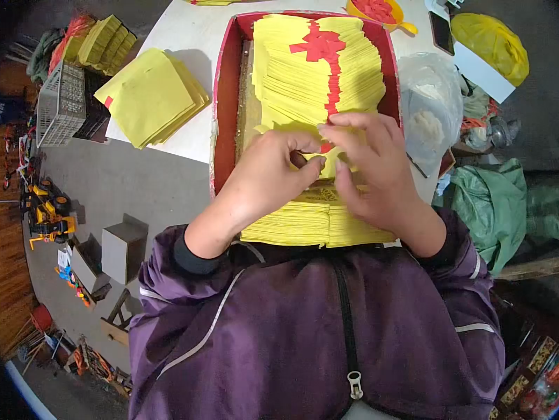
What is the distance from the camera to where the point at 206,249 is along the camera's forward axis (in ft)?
0.694

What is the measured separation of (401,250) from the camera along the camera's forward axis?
268 mm

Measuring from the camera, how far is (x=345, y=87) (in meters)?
0.243

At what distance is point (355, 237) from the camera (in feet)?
0.877

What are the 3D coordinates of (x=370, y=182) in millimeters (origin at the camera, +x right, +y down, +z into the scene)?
(88, -27, 193)

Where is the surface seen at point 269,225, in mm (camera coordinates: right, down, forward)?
(-13, 20, 272)

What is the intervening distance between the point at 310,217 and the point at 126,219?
139.2 cm

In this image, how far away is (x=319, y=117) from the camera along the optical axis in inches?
10.11

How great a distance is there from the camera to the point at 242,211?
0.195m

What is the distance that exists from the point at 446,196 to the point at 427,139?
629mm

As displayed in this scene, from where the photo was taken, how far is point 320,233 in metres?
0.271

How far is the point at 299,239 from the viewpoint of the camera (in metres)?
0.273

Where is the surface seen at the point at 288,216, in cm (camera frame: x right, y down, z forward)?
(1.2, 0.9, 27.0)

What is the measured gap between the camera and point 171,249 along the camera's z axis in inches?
9.13
